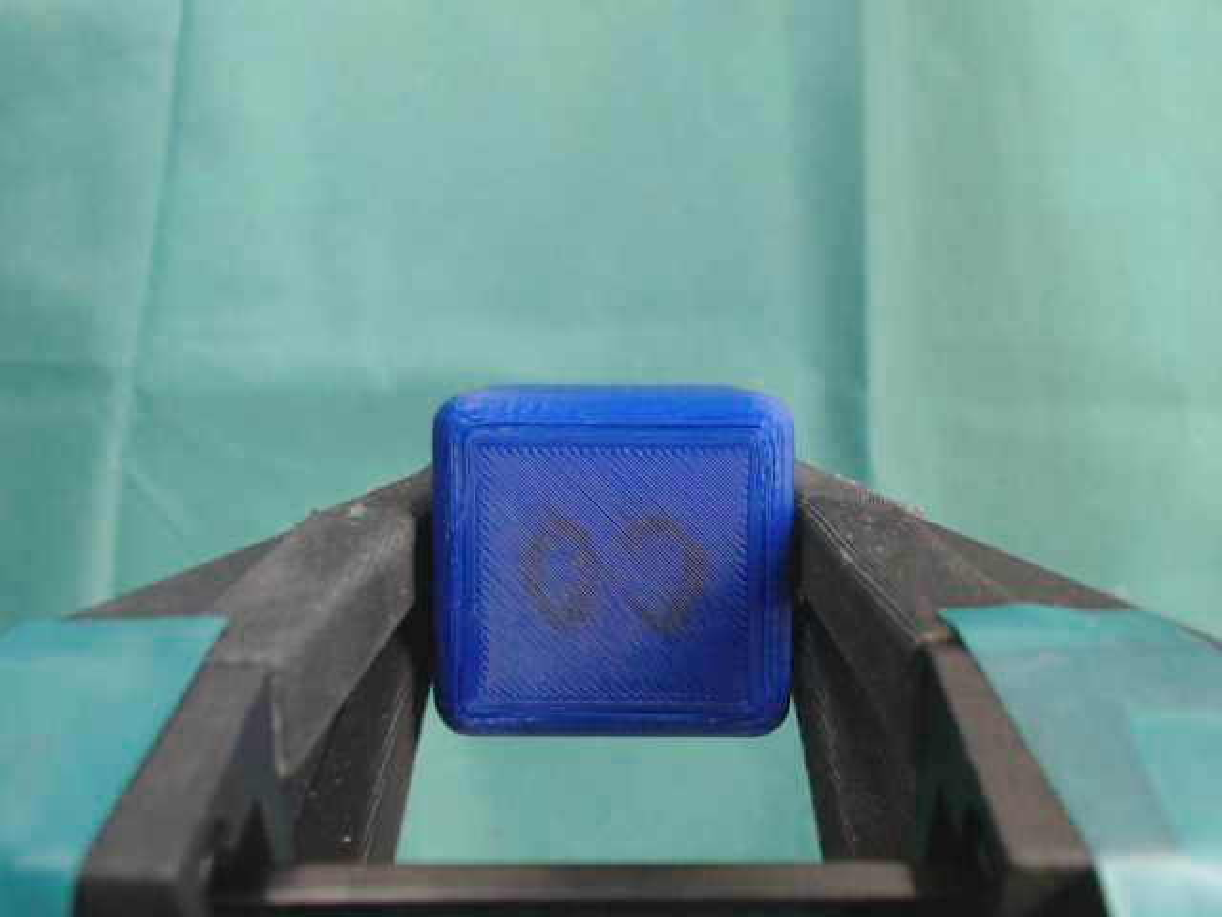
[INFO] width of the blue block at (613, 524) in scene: 40 millimetres.
